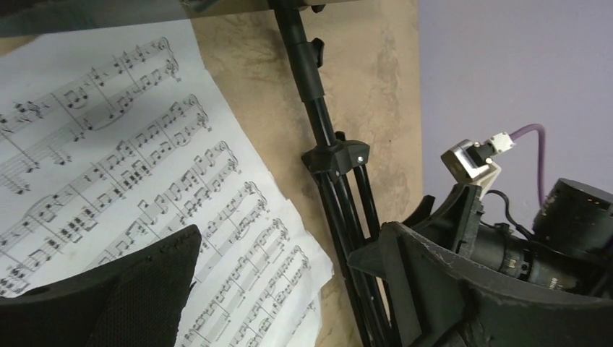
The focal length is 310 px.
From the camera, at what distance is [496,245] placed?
0.935 feet

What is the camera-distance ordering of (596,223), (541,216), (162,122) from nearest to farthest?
(162,122)
(596,223)
(541,216)

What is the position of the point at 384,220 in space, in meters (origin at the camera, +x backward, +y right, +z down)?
(-0.483, 0.115, 0.069)

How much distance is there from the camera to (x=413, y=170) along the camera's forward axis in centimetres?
57.8

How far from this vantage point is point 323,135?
0.285 m

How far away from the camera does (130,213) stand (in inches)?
7.42

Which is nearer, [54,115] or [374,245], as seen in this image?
[54,115]

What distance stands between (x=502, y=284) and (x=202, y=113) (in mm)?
205

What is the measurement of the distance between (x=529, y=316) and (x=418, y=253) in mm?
61

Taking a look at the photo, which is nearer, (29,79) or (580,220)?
(29,79)

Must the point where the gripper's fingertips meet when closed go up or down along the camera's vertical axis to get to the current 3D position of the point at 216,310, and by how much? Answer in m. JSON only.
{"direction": "down", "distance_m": 0.079}

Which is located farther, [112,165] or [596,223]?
[596,223]

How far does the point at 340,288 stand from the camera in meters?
0.386

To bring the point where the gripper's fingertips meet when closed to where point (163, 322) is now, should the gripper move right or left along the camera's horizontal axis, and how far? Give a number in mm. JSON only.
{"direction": "left", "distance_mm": 45}

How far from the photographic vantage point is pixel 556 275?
0.276 meters

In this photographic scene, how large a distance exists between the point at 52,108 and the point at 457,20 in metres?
0.624

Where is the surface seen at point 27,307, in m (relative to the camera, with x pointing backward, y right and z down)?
(-0.059, -0.054, 0.025)

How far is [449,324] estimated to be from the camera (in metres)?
0.092

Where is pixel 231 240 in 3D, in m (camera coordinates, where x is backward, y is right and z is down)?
(-0.249, -0.064, 0.051)

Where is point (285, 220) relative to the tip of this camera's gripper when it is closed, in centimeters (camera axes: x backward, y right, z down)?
(-14.2, -1.6, 1.6)

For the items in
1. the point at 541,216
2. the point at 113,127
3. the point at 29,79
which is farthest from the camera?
the point at 541,216

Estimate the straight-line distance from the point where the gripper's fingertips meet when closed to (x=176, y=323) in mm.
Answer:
62

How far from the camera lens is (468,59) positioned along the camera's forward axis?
0.561 m

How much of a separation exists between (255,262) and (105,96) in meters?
0.168

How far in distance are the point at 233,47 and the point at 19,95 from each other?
146 mm

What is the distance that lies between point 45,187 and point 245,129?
14.1cm

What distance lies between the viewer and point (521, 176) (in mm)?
543
